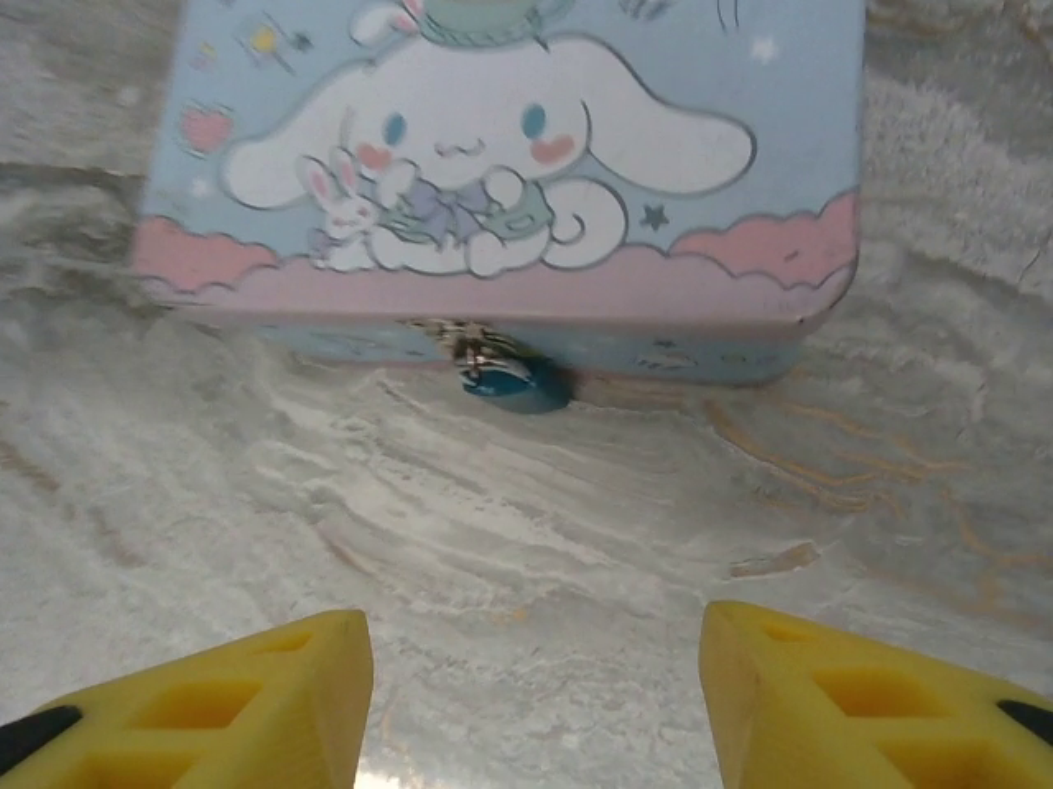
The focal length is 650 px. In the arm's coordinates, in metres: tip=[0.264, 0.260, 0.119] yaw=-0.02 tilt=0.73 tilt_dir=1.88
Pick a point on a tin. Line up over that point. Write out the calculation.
Tin: at (494, 150)
Where the gripper would land: (634, 589)
Gap right in the image ≈ -0.016 m
Gap up in the image ≈ 0.099 m
Image right, in the arm's axes = (cos(yaw), sin(yaw)) = (cos(-0.02), sin(-0.02)) = (1.000, -0.020)
Image up, in the arm's axes = (-sin(yaw), cos(yaw)) = (0.020, 1.000)
Move = gap right × image right + gap up × image up = -0.016 × (1.000, -0.020) + 0.099 × (0.020, 1.000) = (-0.014, 0.099) m
Goal = tip + move = (0.264, 0.260) + (-0.014, 0.099) = (0.250, 0.359) m
Length of the move = √((-0.014)² + 0.099²) = 0.100 m
Lined up before moving (within 0.02 m)? 0.100 ≥ 0.02, so no
